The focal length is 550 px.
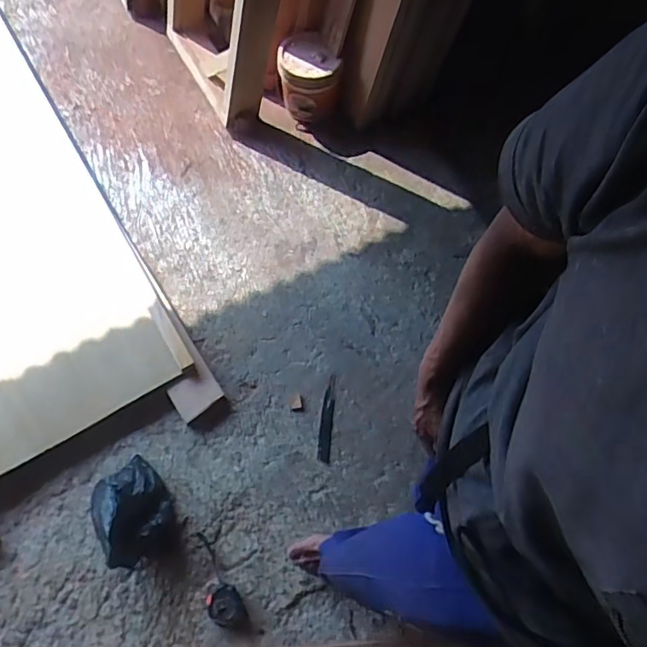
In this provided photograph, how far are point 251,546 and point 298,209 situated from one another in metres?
0.951

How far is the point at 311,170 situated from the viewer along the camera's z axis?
1732 mm

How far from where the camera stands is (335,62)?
164.8cm

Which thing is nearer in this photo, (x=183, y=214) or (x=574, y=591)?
(x=574, y=591)

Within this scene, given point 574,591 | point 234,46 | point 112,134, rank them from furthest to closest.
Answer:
point 112,134 > point 234,46 > point 574,591

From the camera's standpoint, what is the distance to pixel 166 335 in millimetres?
1402

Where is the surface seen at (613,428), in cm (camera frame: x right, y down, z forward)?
(14.4, 5.2, 27.5)

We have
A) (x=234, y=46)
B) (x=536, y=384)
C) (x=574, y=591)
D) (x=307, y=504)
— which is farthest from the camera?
(x=234, y=46)

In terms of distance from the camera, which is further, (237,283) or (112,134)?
(112,134)

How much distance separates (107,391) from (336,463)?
60.7 cm

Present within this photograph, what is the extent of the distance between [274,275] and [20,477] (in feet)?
2.692

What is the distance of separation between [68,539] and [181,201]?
37.95 inches

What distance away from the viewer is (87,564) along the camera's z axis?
4.201 feet

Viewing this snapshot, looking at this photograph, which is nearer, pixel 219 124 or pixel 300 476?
pixel 300 476

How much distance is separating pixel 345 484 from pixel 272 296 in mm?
547

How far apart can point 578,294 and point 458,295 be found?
0.284 meters

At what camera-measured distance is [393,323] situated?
153.9cm

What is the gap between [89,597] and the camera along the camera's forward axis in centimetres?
125.4

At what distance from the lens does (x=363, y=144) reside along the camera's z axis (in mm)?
1817

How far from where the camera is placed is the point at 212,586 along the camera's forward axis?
126.6cm

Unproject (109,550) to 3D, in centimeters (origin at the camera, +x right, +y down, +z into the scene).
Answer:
(-45.5, 48.4, 117.5)

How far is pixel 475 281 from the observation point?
56.9 centimetres

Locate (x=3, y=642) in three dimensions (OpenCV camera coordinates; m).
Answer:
(-0.700, 0.698, 1.209)
